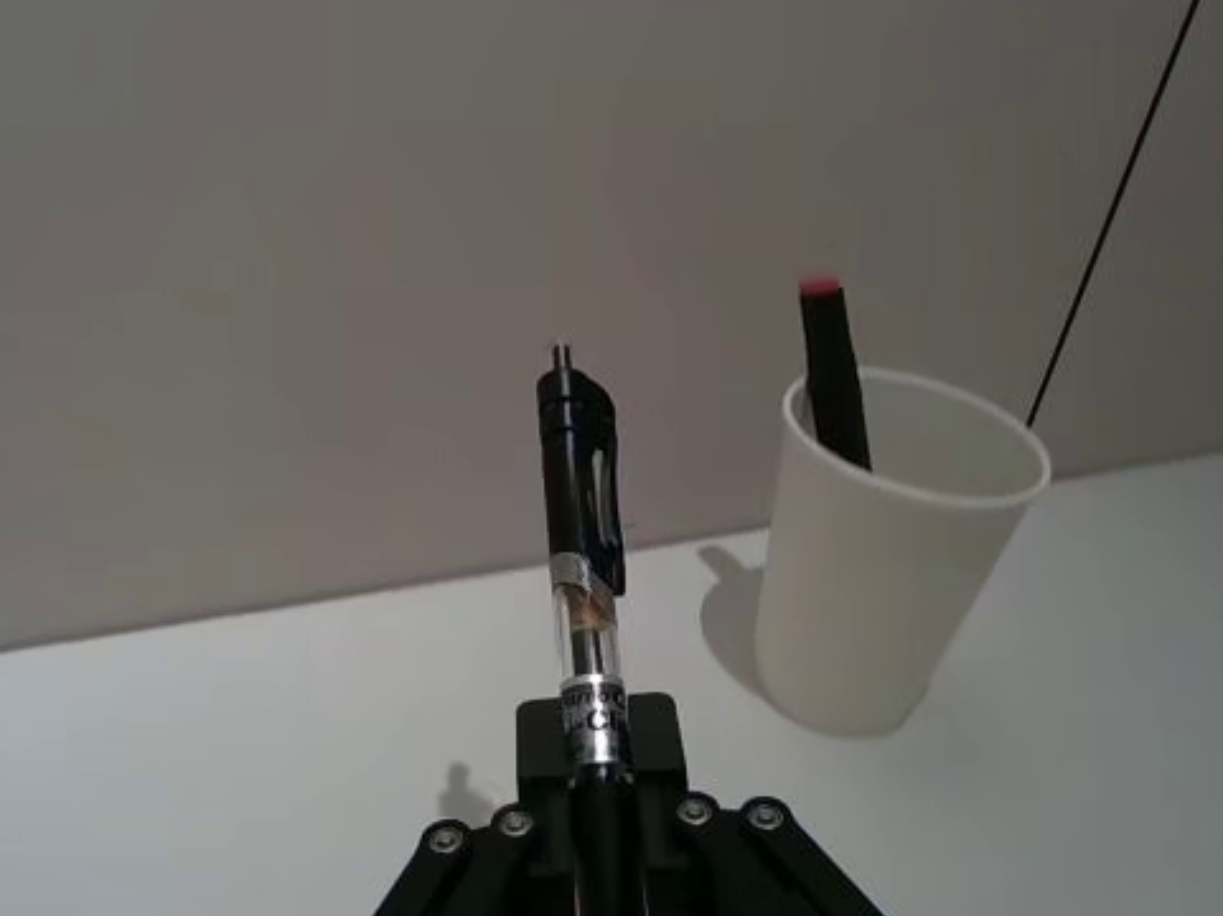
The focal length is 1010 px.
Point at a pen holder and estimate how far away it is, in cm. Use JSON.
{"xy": [886, 601], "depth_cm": 31.7}
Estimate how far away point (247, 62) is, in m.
0.282
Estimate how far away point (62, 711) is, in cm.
30.3
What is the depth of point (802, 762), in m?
0.340
